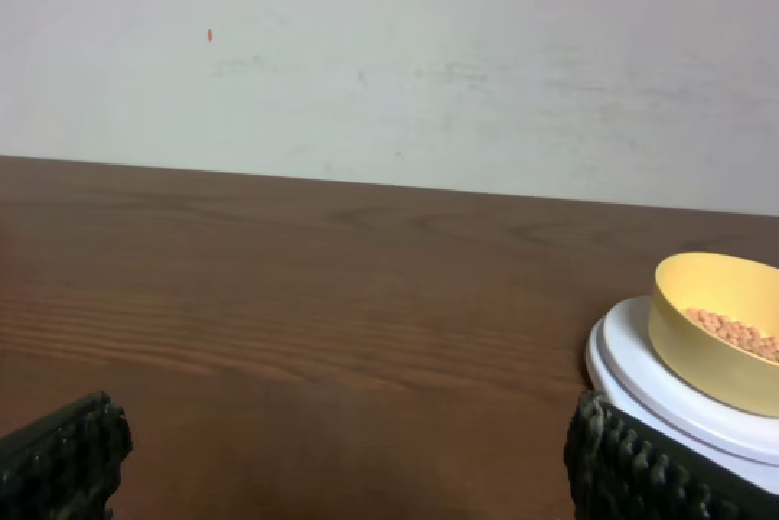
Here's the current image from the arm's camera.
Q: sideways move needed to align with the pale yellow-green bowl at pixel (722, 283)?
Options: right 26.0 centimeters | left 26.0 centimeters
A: right 26.0 centimeters
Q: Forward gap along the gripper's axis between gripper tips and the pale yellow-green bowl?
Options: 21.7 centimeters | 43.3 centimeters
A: 21.7 centimeters
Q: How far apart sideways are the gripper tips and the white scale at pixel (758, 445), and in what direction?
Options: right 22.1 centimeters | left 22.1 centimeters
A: right 22.1 centimeters
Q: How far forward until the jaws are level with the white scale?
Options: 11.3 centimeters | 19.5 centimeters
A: 11.3 centimeters
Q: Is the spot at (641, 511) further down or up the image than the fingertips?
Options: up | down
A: down
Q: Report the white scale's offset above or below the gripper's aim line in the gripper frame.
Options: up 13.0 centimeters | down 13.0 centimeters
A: down 13.0 centimeters
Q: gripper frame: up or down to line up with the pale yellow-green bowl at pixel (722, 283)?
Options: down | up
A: down
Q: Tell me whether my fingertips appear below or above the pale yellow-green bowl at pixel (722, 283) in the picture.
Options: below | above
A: below
